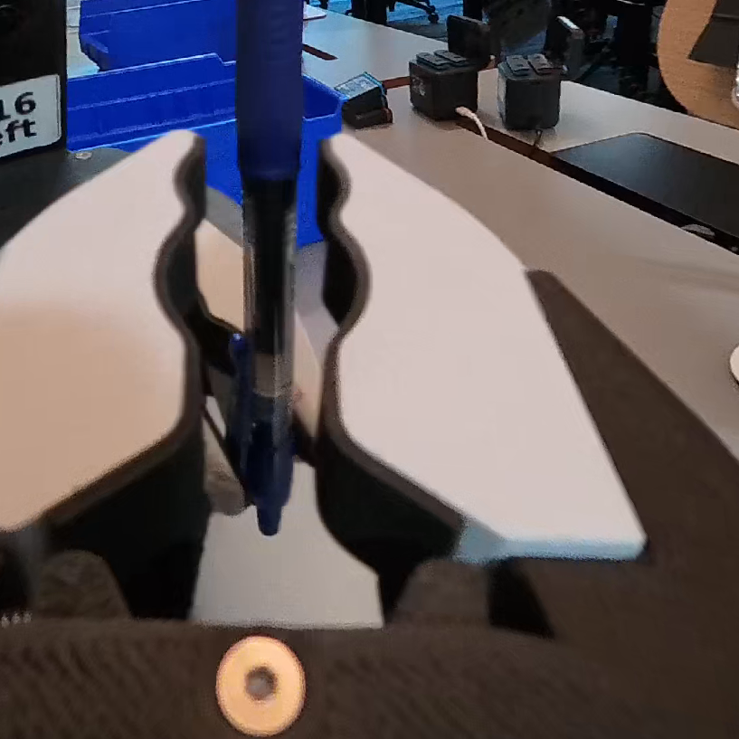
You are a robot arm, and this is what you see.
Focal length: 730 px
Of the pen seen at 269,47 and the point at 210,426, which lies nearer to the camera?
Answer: the pen seen at 269,47
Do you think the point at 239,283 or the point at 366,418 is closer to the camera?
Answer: the point at 366,418
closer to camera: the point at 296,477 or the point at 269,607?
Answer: the point at 269,607
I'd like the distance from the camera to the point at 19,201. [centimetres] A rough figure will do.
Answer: 21 centimeters
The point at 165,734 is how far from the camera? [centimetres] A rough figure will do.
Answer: 5 centimeters
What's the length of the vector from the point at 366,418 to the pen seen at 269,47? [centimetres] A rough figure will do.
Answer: 6 centimeters
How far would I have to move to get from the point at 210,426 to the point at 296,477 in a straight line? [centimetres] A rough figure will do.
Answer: 17 centimeters
